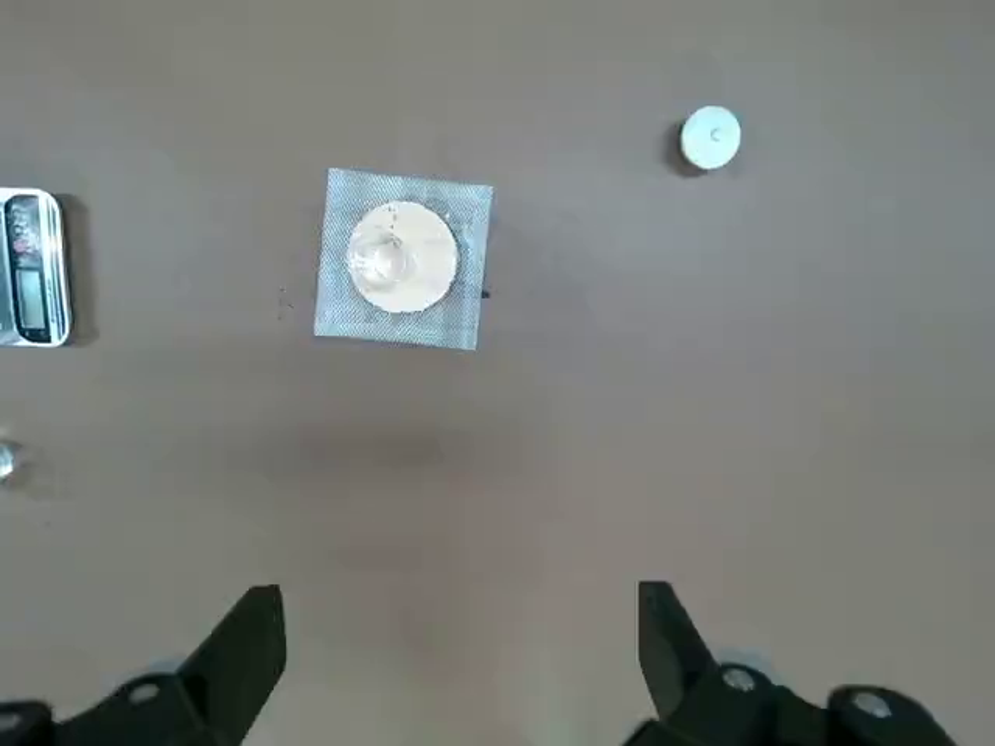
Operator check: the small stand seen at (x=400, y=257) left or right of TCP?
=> Left.
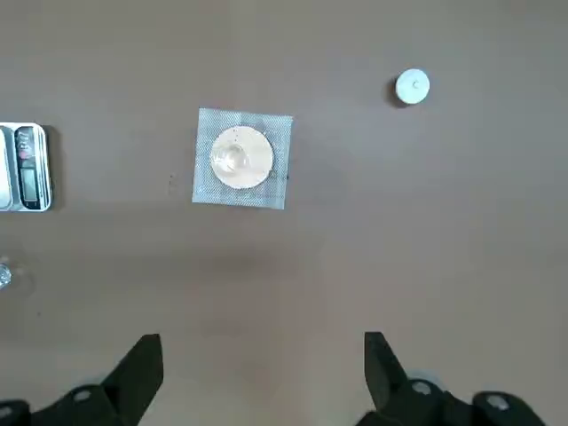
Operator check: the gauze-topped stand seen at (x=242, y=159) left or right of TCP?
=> Left.
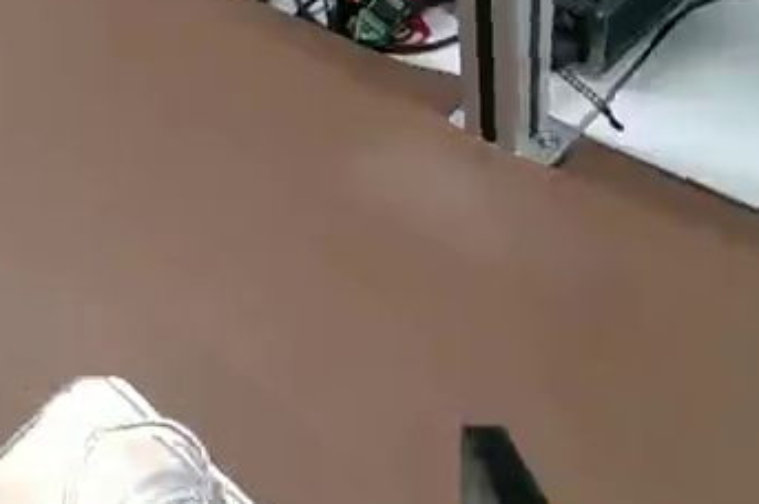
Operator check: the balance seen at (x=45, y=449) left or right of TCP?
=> Left.
